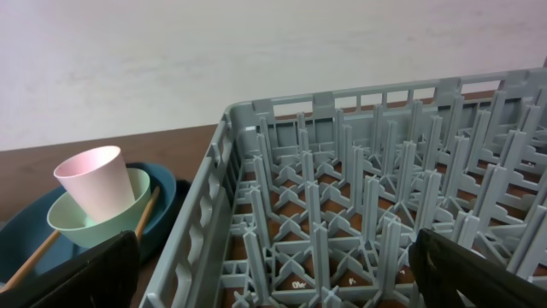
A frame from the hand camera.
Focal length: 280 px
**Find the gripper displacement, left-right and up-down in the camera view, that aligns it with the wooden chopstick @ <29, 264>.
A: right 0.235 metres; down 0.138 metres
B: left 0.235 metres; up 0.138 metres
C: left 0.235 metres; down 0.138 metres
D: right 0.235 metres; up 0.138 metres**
C

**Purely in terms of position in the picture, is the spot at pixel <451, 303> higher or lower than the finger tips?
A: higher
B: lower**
B

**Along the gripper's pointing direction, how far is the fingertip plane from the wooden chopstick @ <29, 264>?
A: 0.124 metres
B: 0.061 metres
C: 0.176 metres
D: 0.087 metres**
A

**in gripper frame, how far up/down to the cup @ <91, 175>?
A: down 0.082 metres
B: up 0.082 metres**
A

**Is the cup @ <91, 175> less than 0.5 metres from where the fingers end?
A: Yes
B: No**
A

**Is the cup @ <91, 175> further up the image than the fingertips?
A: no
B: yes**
B

